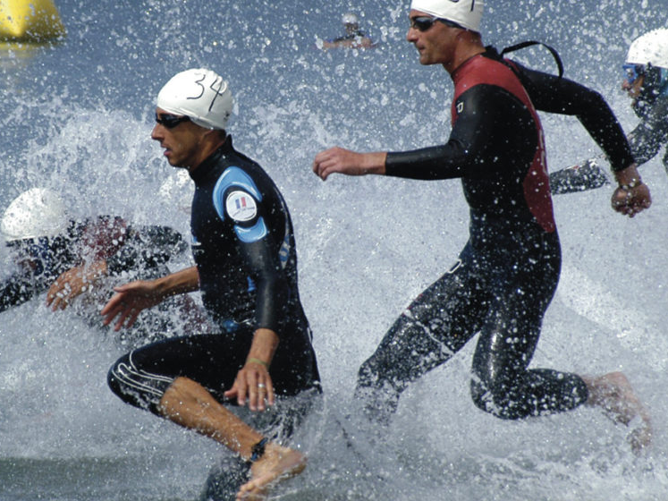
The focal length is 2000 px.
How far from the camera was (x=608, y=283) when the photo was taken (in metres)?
15.1

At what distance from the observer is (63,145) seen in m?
15.4

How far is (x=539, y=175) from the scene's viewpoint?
343 inches

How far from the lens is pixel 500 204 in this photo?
8.66m

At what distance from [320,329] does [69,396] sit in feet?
6.51

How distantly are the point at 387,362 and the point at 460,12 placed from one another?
1.61m

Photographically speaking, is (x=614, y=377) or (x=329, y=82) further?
(x=329, y=82)

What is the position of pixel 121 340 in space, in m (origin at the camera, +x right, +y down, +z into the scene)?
(-1.17, 0.49, 10.97)

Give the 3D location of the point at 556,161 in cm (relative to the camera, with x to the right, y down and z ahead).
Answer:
(201, -81, 1821)

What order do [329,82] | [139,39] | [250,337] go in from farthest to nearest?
[139,39] → [329,82] → [250,337]

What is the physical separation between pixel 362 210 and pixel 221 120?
339 inches

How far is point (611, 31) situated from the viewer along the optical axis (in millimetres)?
46667

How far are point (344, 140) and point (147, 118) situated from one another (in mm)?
5255

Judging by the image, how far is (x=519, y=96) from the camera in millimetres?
8510

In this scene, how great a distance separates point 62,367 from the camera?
12.2 metres

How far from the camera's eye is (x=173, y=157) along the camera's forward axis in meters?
8.17

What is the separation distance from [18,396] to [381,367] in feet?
12.9

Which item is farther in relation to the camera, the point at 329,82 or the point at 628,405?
the point at 329,82

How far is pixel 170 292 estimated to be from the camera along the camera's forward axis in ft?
29.1

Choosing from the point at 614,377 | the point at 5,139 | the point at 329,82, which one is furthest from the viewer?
the point at 329,82

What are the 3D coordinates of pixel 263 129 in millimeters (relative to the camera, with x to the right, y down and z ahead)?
(-944, -1620, 26749)

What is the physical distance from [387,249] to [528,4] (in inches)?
1721
